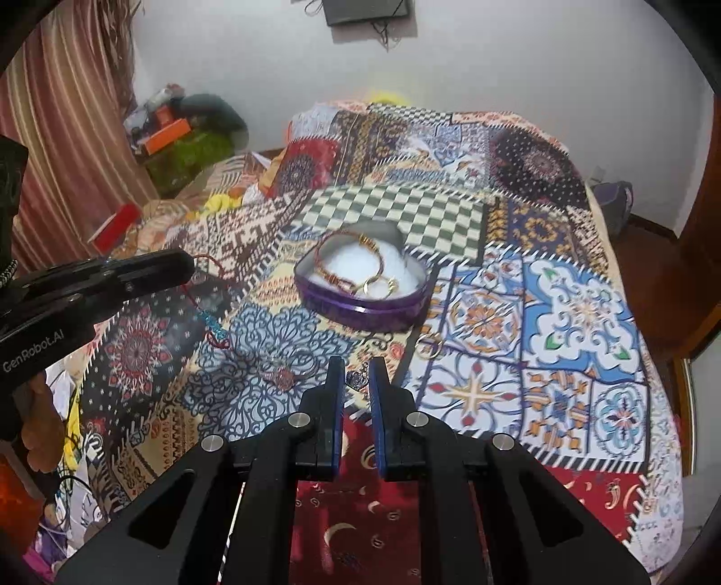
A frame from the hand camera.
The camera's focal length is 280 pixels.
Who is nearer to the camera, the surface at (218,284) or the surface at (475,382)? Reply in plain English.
The surface at (475,382), I think.

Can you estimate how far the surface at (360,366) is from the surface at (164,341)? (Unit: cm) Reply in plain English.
Around 19.4 centimeters.

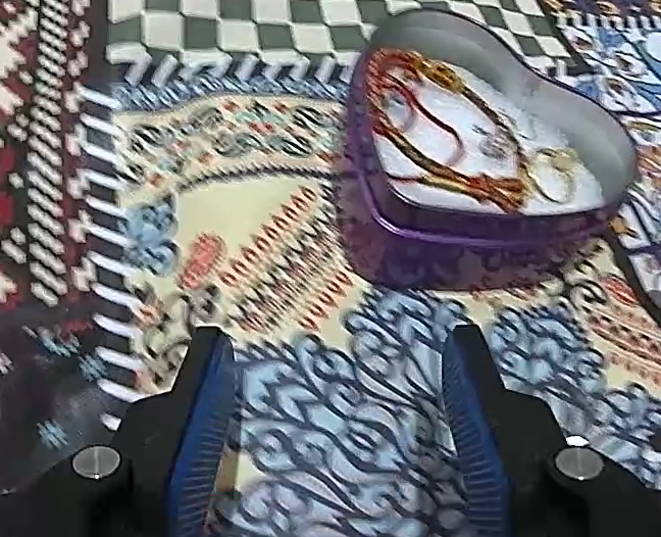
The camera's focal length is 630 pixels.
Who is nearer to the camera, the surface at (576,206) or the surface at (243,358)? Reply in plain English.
The surface at (243,358), I think.

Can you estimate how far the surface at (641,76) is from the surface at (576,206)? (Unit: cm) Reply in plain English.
Around 14.1 centimeters.

